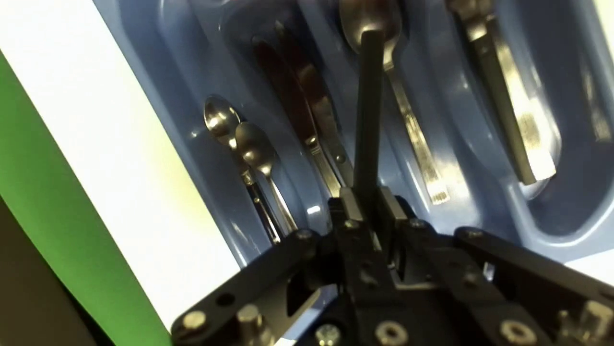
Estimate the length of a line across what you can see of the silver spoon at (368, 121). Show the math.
Actual size: about 1.1 cm
Endpoints: (356, 121), (379, 122)
Size in pixels = sqrt((379 - 356)^2 + (122 - 121)^2) = 23 px
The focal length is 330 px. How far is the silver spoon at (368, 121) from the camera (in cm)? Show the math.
Distance from the camera = focal length * actual size / size in pixels = 330 * 1.1 / 23 = 15.8 cm
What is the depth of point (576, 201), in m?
0.233
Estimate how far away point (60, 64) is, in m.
0.314
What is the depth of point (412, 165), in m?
0.263
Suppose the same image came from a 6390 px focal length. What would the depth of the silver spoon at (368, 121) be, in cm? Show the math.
Distance from the camera = focal length * actual size / size in pixels = 6390 * 1.1 / 23 = 305.6 cm
